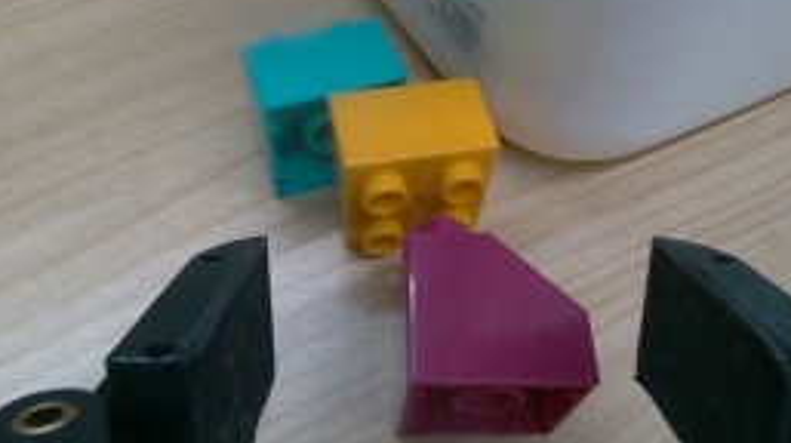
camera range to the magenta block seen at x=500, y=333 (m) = 0.11
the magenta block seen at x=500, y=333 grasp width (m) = 0.03
